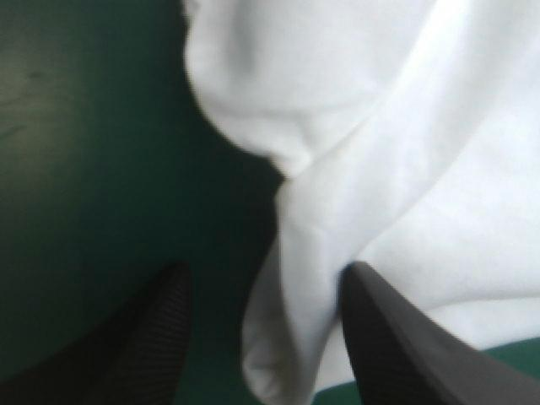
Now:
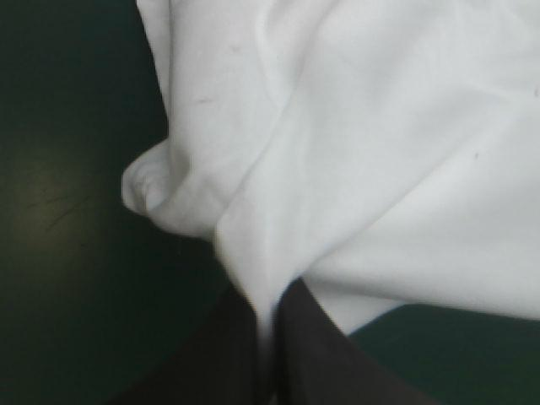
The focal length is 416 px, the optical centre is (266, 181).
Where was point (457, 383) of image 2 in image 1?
out of view
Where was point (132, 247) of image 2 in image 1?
[98, 245]
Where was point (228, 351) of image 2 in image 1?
on the gripper
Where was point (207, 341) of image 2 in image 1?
on the gripper
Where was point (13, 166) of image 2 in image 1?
out of view
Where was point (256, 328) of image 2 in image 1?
on the gripper
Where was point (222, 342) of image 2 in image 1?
on the gripper
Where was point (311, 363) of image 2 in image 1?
on the gripper
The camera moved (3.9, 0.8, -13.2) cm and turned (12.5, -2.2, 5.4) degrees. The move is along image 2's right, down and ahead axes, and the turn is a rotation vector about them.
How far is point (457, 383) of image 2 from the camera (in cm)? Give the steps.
Match in image 1: out of view, so can't triangulate
Depth by eye: about 26.1 cm
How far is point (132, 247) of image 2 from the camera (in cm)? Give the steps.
Match in image 1: (98, 245)
Lens distortion: small
Without the rotation = (98, 245) rotated by (-12.5, 2.2, -5.4) degrees = (118, 357)
Parallax in y = 357 - 247 = 110 px
Pixels from centre = 357 - 181 = 176 px
Depth = (focal length * move down - pixels from centre * move ahead) / parallax = (416 * 0.8 - 176 * (-13.2)) / 110 = (332.8 - (-2323.2)) / 110 = 2656 / 110 = 24.1 cm
